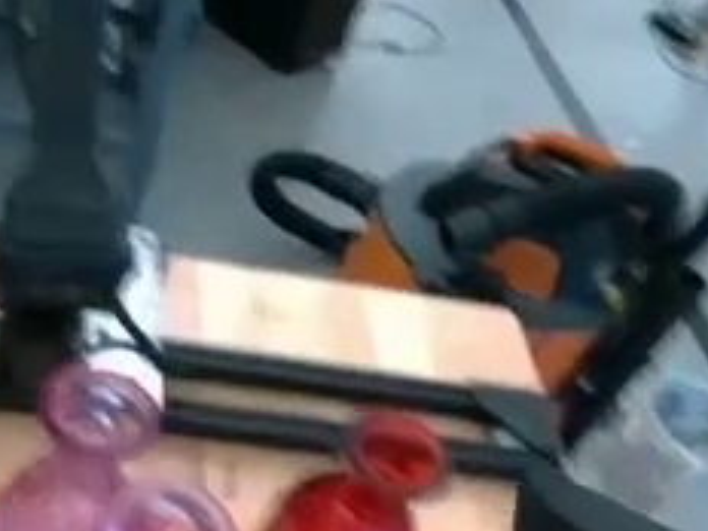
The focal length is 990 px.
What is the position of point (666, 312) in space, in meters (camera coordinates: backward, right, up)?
(-1.693, 0.483, -0.081)

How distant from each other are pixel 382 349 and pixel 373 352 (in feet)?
0.034

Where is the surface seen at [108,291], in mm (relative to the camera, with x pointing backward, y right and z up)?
(-578, -147, -15)

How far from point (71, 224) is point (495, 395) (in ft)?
1.188

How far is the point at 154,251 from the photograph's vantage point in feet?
2.434

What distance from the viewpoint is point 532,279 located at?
162.5 centimetres

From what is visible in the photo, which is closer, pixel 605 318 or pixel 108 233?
pixel 108 233

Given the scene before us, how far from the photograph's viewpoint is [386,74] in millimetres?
3070

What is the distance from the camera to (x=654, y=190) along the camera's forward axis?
5.466 ft

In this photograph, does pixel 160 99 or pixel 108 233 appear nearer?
pixel 108 233

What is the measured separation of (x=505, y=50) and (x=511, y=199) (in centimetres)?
203.8

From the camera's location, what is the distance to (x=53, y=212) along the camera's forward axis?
1.803 ft

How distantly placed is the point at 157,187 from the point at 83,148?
5.704 ft

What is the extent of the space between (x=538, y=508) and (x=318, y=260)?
2.118 m

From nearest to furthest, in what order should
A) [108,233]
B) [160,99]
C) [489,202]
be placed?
[108,233], [489,202], [160,99]

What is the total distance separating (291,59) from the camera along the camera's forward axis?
9.358 feet

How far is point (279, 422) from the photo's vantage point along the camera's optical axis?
0.679 metres

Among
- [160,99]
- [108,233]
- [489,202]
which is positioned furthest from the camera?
[160,99]

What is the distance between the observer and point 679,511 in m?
0.339

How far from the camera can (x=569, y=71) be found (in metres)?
3.499

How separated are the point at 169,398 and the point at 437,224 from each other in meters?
1.051

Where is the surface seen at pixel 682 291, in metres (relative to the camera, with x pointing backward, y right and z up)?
(-1.692, 0.504, -0.047)
